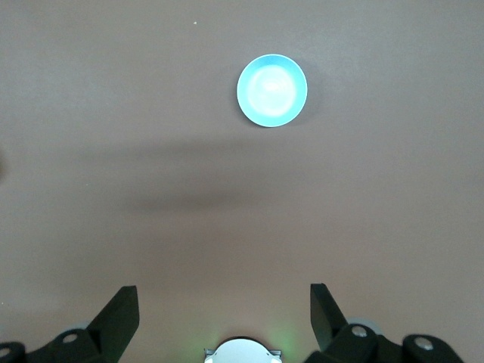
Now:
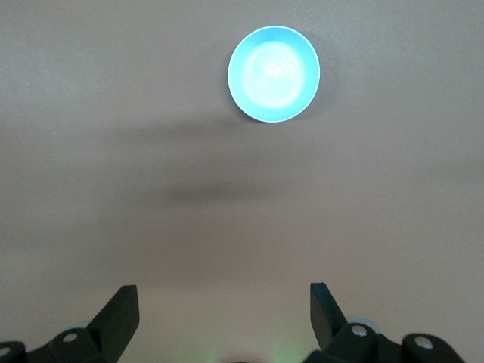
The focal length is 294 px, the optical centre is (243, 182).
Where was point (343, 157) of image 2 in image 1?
[327, 156]
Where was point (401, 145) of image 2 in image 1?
[373, 147]
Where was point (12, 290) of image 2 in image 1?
[48, 268]
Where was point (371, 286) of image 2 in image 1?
[352, 266]
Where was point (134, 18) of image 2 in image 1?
[165, 45]
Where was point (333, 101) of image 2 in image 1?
[318, 111]
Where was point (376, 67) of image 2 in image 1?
[351, 85]
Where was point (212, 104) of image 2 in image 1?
[223, 112]
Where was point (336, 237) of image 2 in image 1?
[323, 223]
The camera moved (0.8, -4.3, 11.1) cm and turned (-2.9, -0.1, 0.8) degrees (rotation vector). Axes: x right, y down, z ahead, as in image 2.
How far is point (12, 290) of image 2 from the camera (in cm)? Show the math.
Match in image 1: (48, 268)
Lens distortion: small
With the camera's turn undone = (48, 268) rotated by (2.9, 0.1, -0.8) degrees = (52, 255)
Disparity in x = 52 − 12 = 40 px
Pixels from centre = 52 − 243 = -191 px
Depth = (focal length × move right − pixels from centre × move ahead) ÷ disparity = (294 × 0.8 − (-191) × 11.1) ÷ 40 = (235.2 − (-2120.1)) ÷ 40 = 2355.3 ÷ 40 = 58.9 cm
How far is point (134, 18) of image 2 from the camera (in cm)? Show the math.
Match in image 1: (165, 45)
Lens distortion: small
With the camera's turn undone = (165, 45) rotated by (2.9, 0.1, -0.8) degrees = (162, 28)
Disparity in x = 162 − 134 = 28 px
Pixels from centre = 162 − 243 = -81 px
Depth = (focal length × move right − pixels from centre × move ahead) ÷ disparity = (294 × 0.8 − (-81) × 11.1) ÷ 28 = (235.2 − (-899.1)) ÷ 28 = 1134.3 ÷ 28 = 40.5 cm
